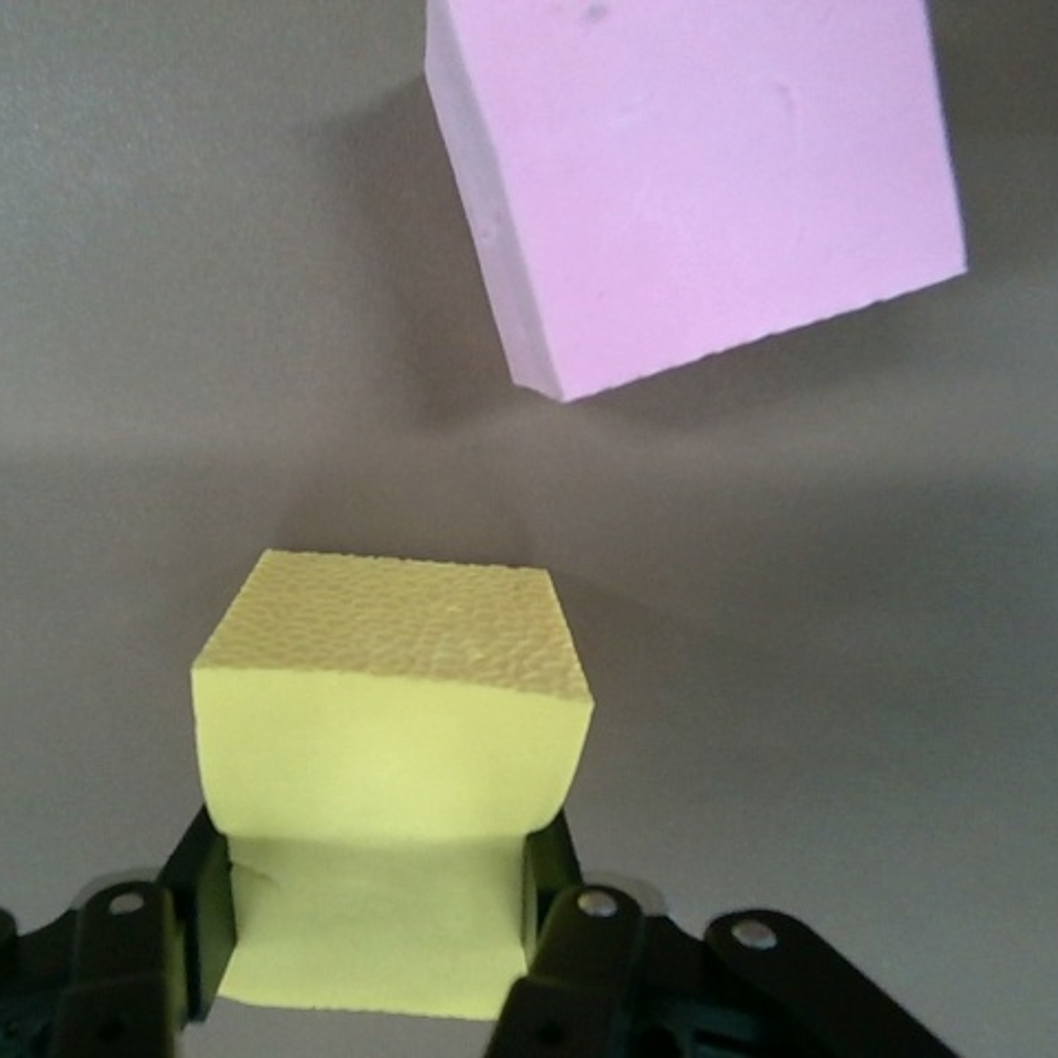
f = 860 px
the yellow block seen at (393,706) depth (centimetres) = 12.7
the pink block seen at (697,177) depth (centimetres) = 11.4
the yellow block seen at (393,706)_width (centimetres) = 5.5
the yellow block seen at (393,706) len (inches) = 3.2
